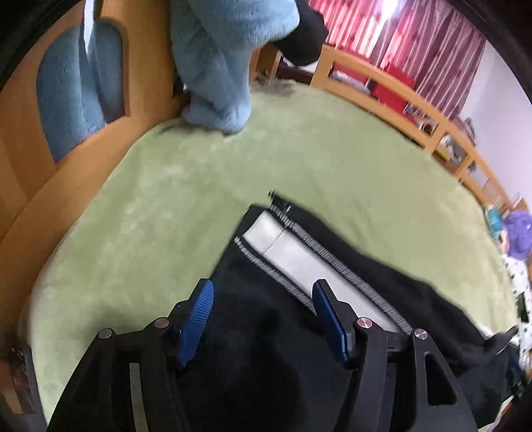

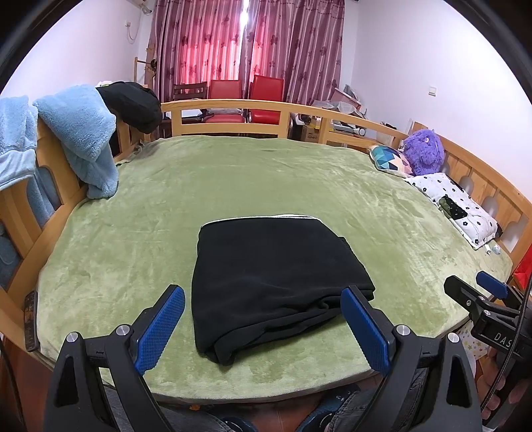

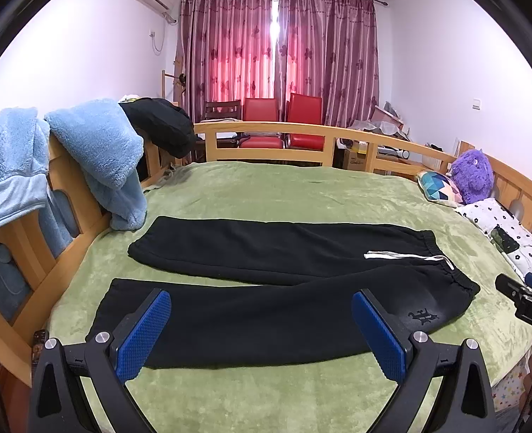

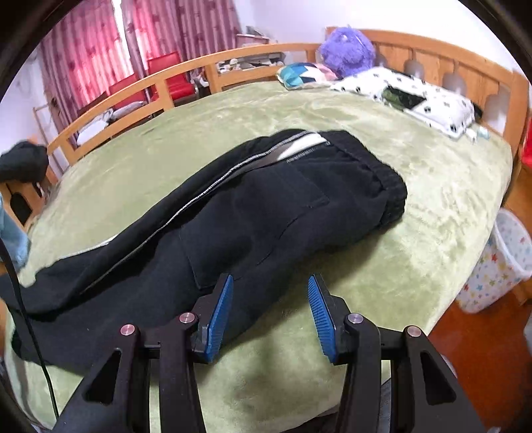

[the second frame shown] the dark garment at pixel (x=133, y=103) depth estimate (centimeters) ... 62.8
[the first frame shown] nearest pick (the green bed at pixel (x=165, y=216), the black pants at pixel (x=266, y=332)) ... black pants
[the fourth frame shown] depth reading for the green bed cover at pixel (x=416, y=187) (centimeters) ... 29.0
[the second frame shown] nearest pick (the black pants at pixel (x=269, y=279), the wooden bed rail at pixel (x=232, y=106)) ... black pants
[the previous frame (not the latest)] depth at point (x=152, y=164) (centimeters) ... 96.0
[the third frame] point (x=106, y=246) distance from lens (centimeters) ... 53.0
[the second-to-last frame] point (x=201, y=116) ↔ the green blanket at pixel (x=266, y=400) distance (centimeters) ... 259.4
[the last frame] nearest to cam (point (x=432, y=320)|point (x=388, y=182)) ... point (x=432, y=320)
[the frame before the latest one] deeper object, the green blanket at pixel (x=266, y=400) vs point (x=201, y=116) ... point (x=201, y=116)
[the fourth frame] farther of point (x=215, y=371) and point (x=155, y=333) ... point (x=215, y=371)
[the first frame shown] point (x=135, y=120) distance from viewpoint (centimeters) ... 24.7
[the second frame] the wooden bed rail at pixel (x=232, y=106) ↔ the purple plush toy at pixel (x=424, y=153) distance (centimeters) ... 132.6
